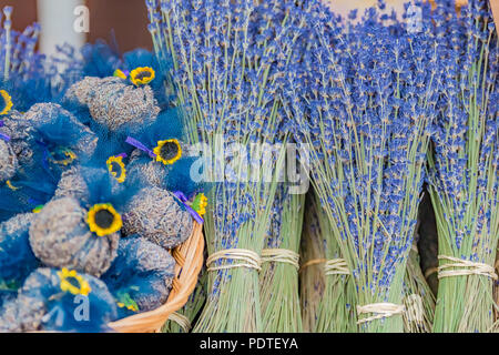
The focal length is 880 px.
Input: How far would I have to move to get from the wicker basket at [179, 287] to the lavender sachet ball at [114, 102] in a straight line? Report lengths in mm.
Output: about 156 millimetres
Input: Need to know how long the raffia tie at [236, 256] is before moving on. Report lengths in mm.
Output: about 42 millimetres
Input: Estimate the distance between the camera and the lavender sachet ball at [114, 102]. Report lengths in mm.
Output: about 696 millimetres
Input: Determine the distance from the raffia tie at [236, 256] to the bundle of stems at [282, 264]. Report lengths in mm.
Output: about 54 millimetres
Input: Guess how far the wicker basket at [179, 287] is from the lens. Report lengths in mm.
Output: about 655 millimetres
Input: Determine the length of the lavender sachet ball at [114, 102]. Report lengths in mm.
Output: about 74 millimetres
